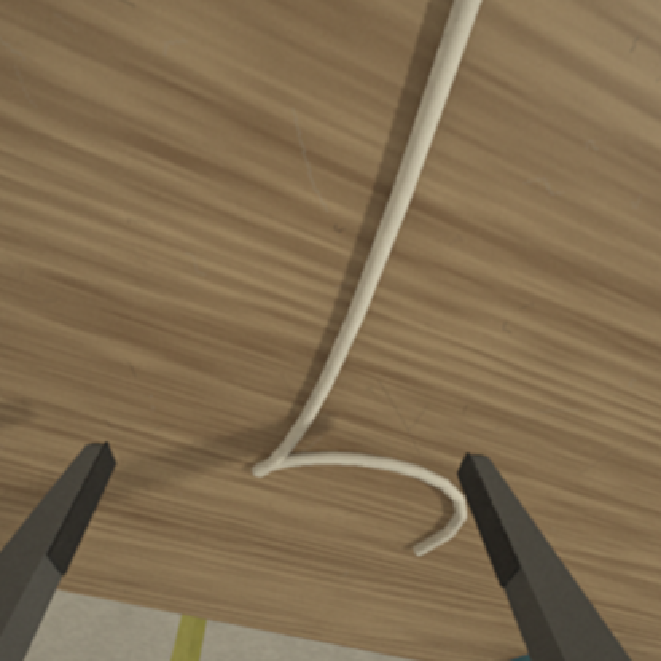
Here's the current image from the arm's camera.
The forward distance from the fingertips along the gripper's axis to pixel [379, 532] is 3.0 centimeters.
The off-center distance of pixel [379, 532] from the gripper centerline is 4.8 centimeters to the right.
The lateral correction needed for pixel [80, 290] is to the left.
